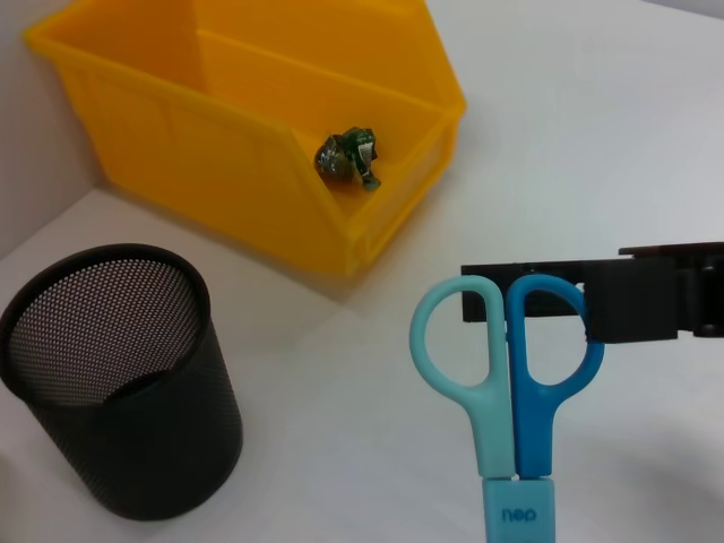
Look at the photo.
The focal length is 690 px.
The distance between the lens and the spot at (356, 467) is 0.340 m.
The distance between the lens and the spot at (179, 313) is 0.319 m.
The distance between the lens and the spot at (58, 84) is 0.428 m.
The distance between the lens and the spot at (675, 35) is 0.597 m.
